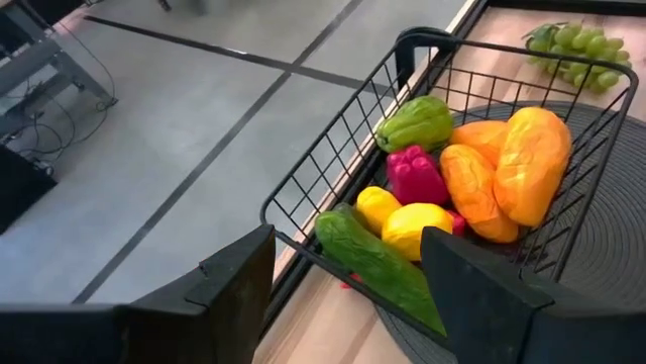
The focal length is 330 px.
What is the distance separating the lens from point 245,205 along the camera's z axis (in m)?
1.586

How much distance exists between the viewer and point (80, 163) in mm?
2177

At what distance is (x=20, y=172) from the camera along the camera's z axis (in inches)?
79.78

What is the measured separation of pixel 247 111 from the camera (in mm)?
1978

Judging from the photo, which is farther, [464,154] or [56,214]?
[56,214]

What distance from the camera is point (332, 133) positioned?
1641mm

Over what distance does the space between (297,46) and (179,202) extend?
1.281 metres

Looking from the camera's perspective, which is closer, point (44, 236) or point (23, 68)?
point (44, 236)

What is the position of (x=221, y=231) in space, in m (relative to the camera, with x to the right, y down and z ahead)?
(-0.490, 0.218, 1.544)

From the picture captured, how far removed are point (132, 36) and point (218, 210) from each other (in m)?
2.493

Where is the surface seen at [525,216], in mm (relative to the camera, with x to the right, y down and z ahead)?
(178, 28, 288)

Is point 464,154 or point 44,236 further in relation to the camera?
point 44,236

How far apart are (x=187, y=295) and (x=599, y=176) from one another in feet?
0.916

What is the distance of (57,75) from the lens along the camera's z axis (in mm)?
2364

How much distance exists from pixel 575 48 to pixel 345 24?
198.1cm

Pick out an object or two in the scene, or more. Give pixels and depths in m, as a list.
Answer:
- red pepper [416, 174]: 0.346 m
- cucumber [373, 265]: 0.288 m

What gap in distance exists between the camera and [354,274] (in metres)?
0.323

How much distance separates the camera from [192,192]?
1.739 meters
